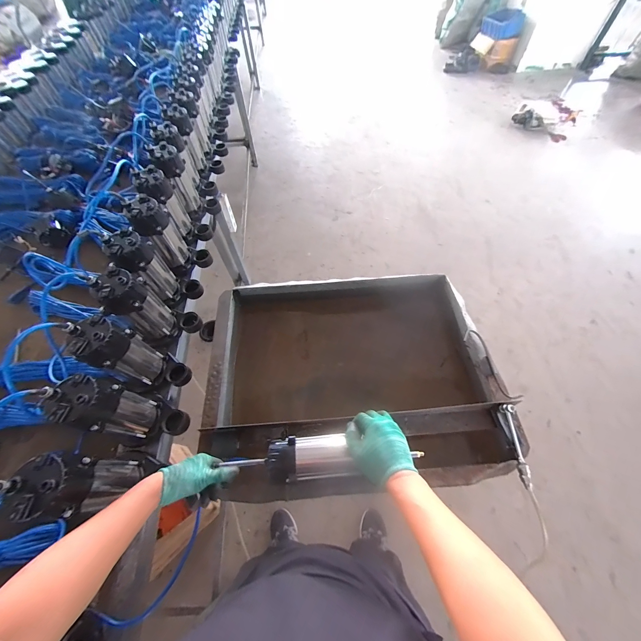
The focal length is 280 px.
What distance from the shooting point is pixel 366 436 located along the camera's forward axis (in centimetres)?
47.9

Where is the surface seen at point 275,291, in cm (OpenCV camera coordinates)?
(-15.3, -9.8, 94.4)

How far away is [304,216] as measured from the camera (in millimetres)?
2243

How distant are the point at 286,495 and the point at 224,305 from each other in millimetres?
546

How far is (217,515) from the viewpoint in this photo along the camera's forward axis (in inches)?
47.72

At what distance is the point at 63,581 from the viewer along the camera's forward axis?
1.124ft

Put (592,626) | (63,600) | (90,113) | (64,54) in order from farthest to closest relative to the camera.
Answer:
1. (64,54)
2. (90,113)
3. (592,626)
4. (63,600)

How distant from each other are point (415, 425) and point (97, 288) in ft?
2.630

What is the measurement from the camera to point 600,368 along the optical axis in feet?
5.245

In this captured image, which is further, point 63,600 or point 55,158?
point 55,158

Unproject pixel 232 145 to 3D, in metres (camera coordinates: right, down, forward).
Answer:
(-0.672, -1.339, 2.119)

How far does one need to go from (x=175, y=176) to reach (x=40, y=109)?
4.274ft

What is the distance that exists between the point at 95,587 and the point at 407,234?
227.8 centimetres

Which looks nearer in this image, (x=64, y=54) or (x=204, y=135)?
(x=204, y=135)

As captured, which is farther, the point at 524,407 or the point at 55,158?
the point at 524,407

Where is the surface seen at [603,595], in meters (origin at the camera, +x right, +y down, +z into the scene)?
(1.134, 1.103, 1.111)

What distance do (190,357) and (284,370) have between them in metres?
0.929

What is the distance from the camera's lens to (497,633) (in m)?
0.281

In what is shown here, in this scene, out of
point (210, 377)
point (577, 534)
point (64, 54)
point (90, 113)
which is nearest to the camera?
point (210, 377)

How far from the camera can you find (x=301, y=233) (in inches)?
86.12

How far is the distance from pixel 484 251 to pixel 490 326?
0.664m

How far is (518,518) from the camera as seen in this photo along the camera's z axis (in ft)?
4.018

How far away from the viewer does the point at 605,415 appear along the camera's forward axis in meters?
1.462
